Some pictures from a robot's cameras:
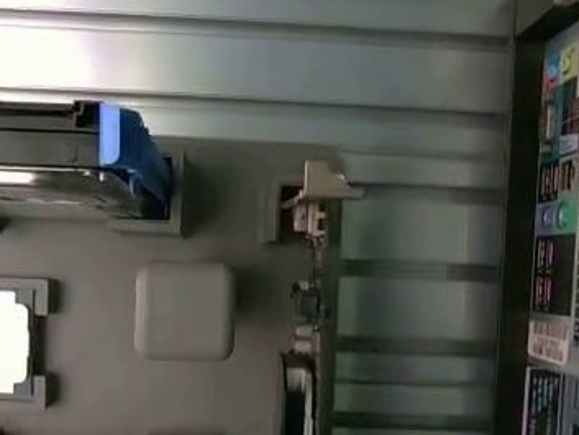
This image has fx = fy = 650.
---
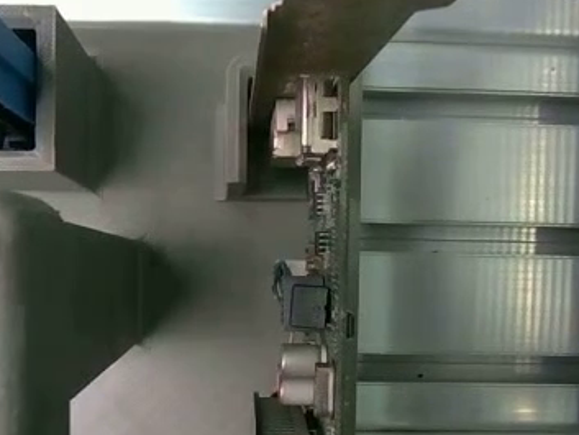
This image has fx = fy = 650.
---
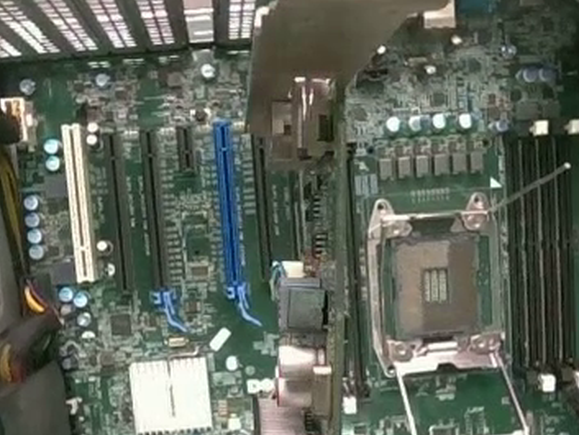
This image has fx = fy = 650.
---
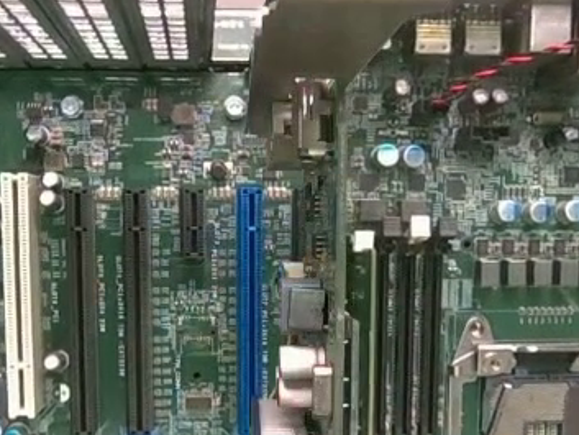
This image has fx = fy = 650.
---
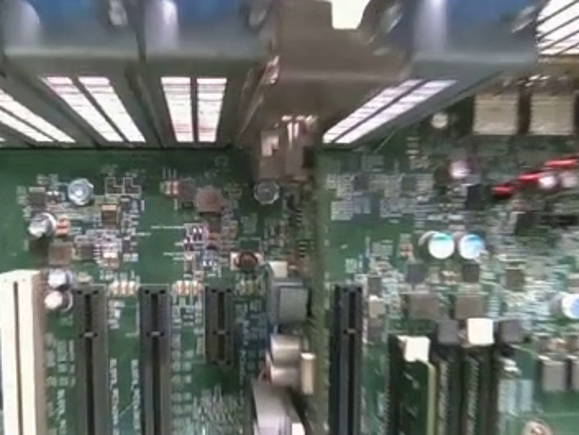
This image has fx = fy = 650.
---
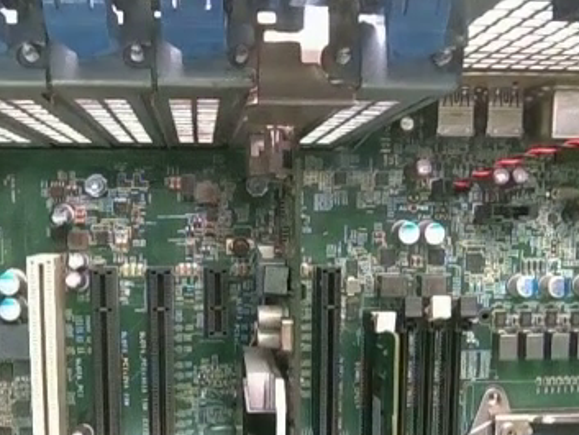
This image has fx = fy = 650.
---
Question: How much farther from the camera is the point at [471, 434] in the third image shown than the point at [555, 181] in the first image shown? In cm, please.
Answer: 6.5 cm

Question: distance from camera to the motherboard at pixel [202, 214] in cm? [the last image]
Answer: 23.8 cm

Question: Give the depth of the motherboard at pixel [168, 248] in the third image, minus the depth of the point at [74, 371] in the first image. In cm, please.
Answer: 4.9 cm

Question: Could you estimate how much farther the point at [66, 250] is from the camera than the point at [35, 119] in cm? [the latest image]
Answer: 6.3 cm

